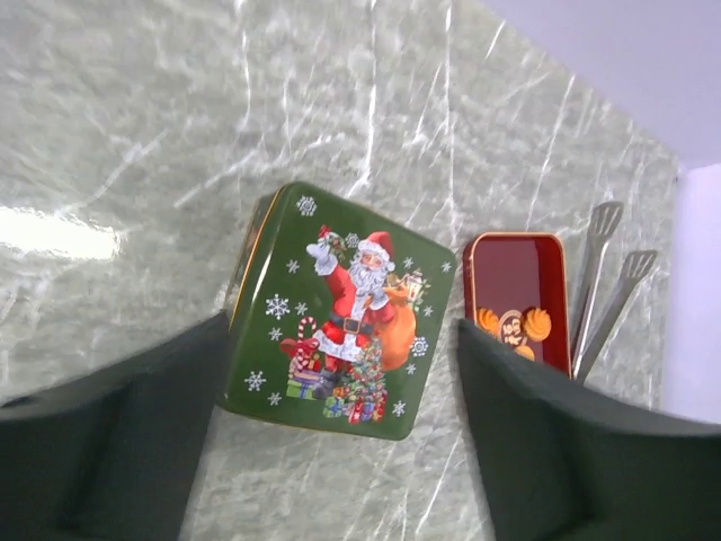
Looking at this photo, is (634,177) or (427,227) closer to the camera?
(427,227)

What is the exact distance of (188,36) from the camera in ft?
1.121

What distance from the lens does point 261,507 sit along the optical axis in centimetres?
36.3

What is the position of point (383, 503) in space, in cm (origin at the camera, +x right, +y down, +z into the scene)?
(2.4, 22.3, 42.6)

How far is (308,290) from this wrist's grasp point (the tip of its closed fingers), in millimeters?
173

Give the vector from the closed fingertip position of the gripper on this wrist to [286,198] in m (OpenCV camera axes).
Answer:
(-0.045, -0.070, 0.164)

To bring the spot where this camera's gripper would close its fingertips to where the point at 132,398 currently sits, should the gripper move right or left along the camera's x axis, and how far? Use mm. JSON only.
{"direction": "left", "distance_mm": 40}

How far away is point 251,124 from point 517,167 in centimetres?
33.8

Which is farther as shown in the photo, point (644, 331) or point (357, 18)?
point (644, 331)

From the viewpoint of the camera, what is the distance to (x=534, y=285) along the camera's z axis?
556mm

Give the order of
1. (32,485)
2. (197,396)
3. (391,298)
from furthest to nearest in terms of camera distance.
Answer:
(391,298) → (197,396) → (32,485)

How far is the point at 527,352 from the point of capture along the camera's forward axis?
0.533 meters

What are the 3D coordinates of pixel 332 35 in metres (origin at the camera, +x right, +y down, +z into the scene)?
(-0.024, -0.223, 0.411)

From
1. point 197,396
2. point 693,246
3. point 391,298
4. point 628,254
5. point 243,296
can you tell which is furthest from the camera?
point 693,246

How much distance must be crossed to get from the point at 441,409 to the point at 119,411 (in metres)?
0.423

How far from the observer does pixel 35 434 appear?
0.203 ft

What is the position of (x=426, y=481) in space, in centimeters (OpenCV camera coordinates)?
(7.0, 21.6, 45.5)

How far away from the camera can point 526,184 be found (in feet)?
1.819

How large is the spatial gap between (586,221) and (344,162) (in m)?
0.399

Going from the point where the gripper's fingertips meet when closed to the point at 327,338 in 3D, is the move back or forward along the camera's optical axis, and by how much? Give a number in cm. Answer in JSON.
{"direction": "forward", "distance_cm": 17.8}

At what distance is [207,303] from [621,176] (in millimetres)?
647

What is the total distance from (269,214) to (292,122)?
11.5cm

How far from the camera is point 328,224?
32.8 centimetres

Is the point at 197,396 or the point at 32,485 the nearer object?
the point at 32,485

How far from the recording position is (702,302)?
763 millimetres

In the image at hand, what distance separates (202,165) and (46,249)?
0.401 feet

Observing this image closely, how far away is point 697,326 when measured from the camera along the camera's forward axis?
0.760 metres
